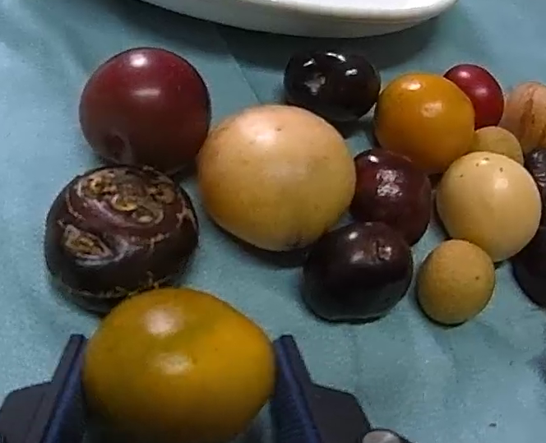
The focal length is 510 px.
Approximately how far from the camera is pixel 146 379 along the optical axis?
0.302 ft

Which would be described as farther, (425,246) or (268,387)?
(425,246)

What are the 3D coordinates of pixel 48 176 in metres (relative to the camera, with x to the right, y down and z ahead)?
(-0.068, -0.014, 0.143)

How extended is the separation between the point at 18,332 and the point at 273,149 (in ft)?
0.273

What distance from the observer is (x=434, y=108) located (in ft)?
0.555

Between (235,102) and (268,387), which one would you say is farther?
(235,102)

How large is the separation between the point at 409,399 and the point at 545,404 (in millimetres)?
55

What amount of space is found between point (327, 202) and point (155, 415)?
73mm

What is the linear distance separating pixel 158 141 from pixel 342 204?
0.179 feet

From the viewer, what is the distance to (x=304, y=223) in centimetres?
13.5

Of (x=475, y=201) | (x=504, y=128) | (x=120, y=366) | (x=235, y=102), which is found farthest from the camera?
(x=504, y=128)

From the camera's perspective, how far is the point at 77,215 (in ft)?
0.390

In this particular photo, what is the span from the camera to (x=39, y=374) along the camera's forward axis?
111 mm

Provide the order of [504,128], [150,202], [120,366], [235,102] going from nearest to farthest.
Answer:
[120,366], [150,202], [235,102], [504,128]

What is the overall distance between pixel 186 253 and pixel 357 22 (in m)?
0.119

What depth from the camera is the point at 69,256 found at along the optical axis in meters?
0.113

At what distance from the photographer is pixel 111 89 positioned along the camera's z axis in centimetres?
13.2

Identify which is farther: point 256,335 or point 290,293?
point 290,293

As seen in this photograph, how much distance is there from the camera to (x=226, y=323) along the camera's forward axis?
102 millimetres

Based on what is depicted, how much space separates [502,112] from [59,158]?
0.607ft

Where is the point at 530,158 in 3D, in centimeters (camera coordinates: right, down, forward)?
(11.1, -2.6, 19.4)

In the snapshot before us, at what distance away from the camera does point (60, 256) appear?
0.114 meters

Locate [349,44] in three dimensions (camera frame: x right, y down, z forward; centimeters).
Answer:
(3.8, -8.2, 22.6)
